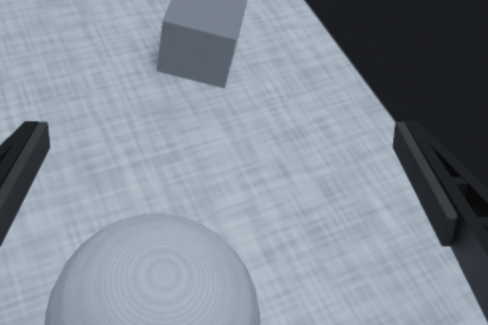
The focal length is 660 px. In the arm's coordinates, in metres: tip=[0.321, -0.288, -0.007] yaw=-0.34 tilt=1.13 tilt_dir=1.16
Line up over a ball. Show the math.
Ball: pixel (152, 312)
Going straight down, the gripper lands at: (189, 261)
Offset right in the image: about -0.009 m
Offset up in the image: about -0.016 m
Image right, in the arm's axes = (cos(yaw), sin(yaw)) = (cos(-0.34), sin(-0.34)) = (0.943, -0.333)
Image up, in the arm's axes = (-sin(yaw), cos(yaw)) = (0.333, 0.943)
Move = offset right * image right + offset up * image up = -0.009 * (0.943, -0.333) + (-0.016) * (0.333, 0.943) = (-0.014, -0.012) m
Goal = tip + move = (0.321, -0.288) + (-0.014, -0.012) = (0.307, -0.300) m
Length of the move = sqrt((-0.014)^2 + (-0.012)^2) = 0.018 m
Lined up to begin with (within 0.02 m)? 0.018 < 0.02, so yes
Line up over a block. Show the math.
Block: pixel (201, 31)
Going straight down, the gripper lands at: (189, 261)
Offset right in the image: about 0.005 m
Offset up in the image: about 0.128 m
Image right, in the arm's axes = (cos(yaw), sin(yaw)) = (cos(-0.34), sin(-0.34)) = (0.943, -0.333)
Image up, in the arm's axes = (-sin(yaw), cos(yaw)) = (0.333, 0.943)
Move = offset right * image right + offset up * image up = 0.005 * (0.943, -0.333) + 0.128 * (0.333, 0.943) = (0.047, 0.119) m
Goal = tip + move = (0.321, -0.288) + (0.047, 0.119) = (0.368, -0.169) m
Length of the move = sqrt(0.047^2 + 0.119^2) = 0.128 m
Lined up to begin with (within 0.02 m)? 0.128 >= 0.02, so no
